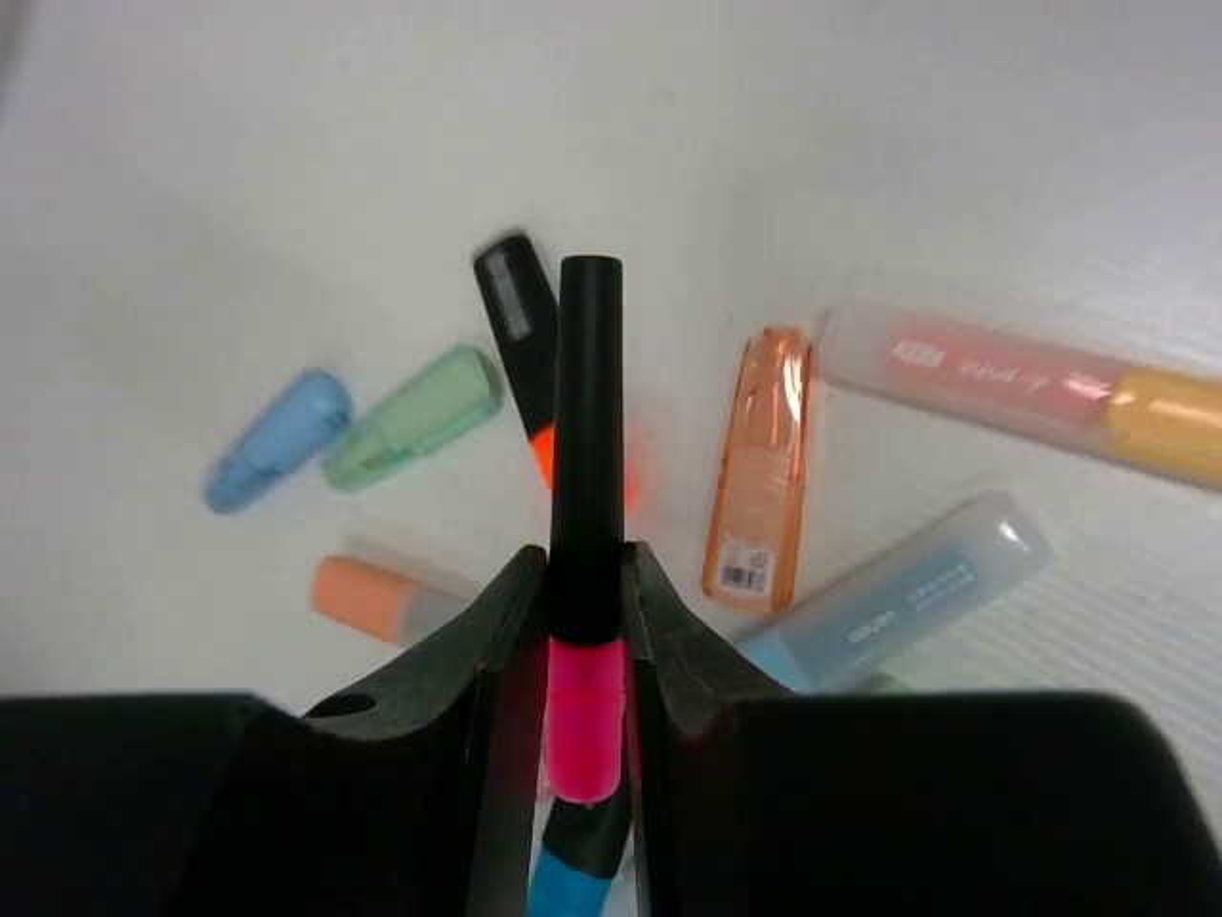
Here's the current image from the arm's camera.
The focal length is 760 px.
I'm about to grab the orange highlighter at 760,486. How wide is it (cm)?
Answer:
Just about 2.4 cm.
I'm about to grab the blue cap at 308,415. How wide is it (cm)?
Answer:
Just about 2.6 cm.
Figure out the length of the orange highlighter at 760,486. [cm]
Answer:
Maybe 8.4 cm.
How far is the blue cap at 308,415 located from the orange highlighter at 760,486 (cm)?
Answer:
I get 18.0 cm.
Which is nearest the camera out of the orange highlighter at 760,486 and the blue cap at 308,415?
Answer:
It looks like the orange highlighter is nearer.
